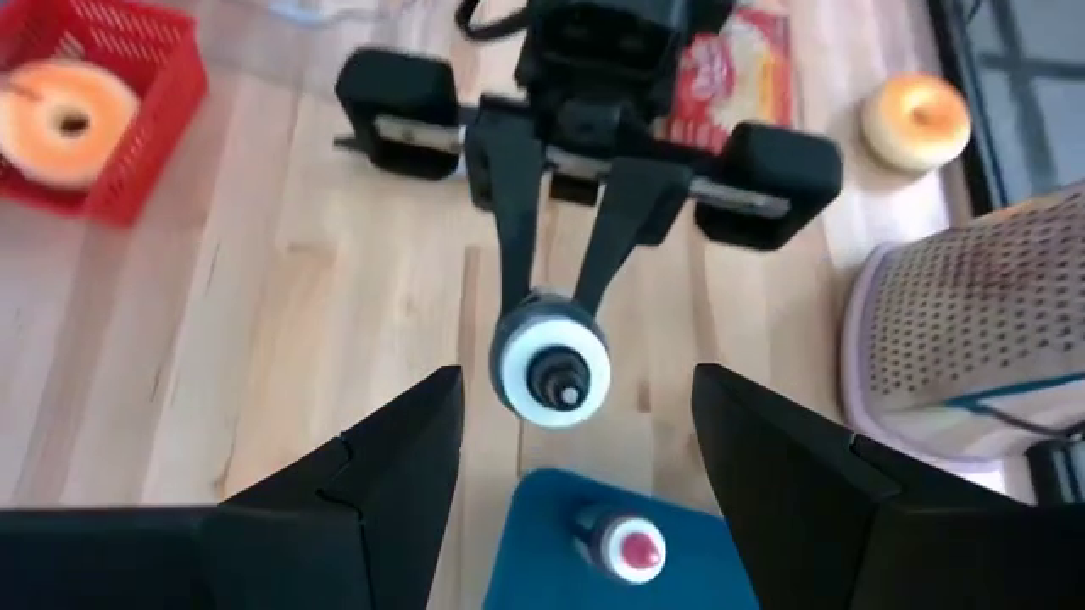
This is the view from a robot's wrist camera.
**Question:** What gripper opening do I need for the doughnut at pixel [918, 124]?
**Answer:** I'd put it at 8.0 cm.

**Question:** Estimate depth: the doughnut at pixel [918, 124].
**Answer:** Roughly 43.1 cm.

